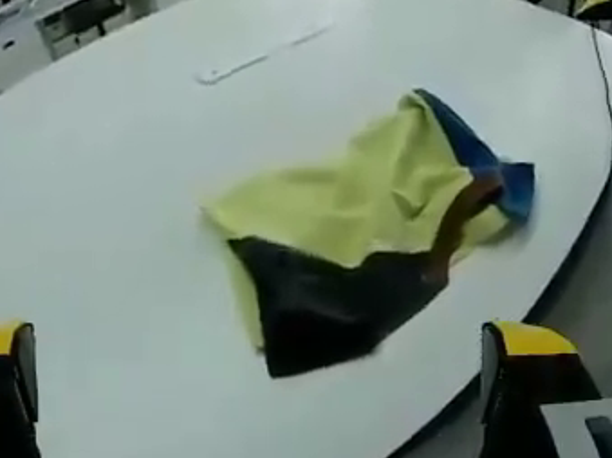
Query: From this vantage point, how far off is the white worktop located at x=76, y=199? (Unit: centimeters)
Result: 45.4 cm
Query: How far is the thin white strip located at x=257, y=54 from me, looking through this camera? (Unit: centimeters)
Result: 64.0 cm
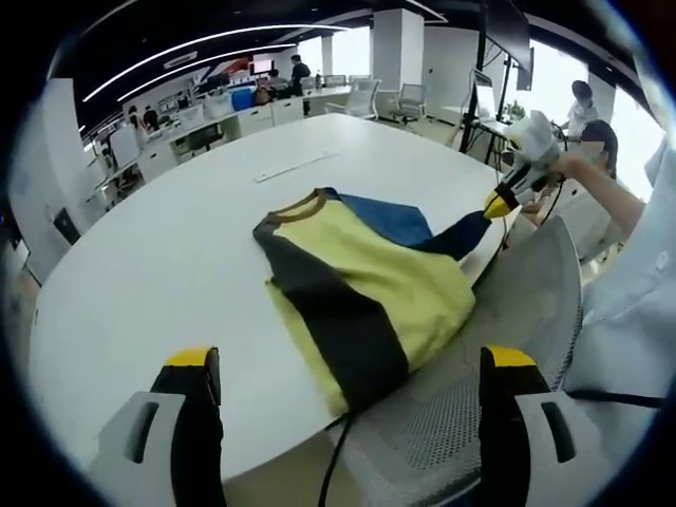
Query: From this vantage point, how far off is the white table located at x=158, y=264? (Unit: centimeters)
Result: 36.8 cm
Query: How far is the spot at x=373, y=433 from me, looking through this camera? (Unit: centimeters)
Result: 19.3 cm
